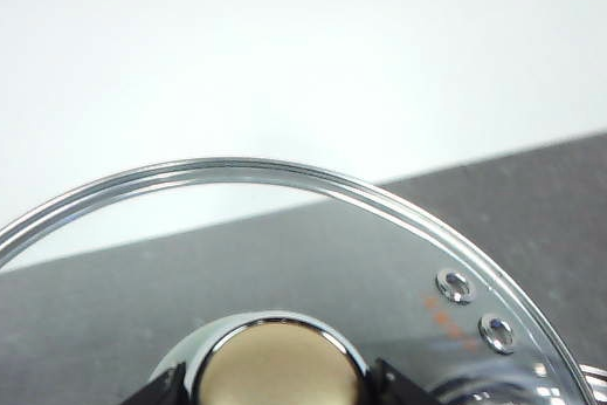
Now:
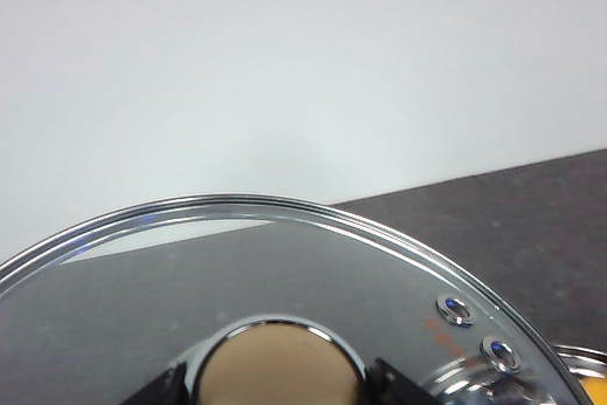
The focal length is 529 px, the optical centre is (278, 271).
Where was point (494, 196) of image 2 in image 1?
[482, 187]
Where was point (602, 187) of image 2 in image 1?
[595, 176]
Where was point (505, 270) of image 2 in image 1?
hidden
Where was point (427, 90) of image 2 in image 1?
[410, 77]
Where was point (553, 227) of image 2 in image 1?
[545, 221]
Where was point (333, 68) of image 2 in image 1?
[310, 55]
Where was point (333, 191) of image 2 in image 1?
hidden
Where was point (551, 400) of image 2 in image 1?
out of view
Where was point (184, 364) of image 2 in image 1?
on the gripper
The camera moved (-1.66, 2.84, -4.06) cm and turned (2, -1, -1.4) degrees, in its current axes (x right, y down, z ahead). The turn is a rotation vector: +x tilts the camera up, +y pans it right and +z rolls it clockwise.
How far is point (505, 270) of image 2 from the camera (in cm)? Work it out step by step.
Match in image 1: hidden, so can't triangulate
Depth by eye ≈ 69.0 cm
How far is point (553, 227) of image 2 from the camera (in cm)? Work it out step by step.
Match in image 1: (545, 221)
Lens distortion: small
Without the rotation = (545, 221) rotated by (-2, 1, 1.4) degrees = (557, 246)
Shift in y = 246 - 227 = 19 px
Pixels from centre = 246 - 271 = -25 px
Depth = (focal length * move down - pixels from centre * move ahead) / shift = (529 * 2.84 - (-25) * (-4.06)) / 19 = (1502.36 - 101.5) / 19 = 1400.86 / 19 = 73.7 cm
